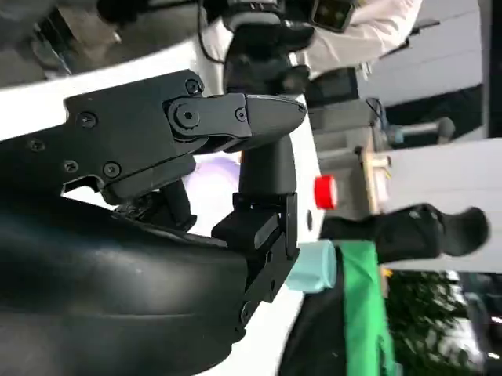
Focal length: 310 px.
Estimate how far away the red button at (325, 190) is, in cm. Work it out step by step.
Actual size ≈ 9.3 cm
Edges: (324, 175), (327, 209)
Size in the image = √((327 - 324)² + (209 - 175)²) = 34 px
Depth = focal length × actual size / size in the image = 310 × 9.3 / 34 = 84.8 cm
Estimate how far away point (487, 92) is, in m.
2.165
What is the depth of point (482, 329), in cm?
405.9
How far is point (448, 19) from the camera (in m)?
2.152
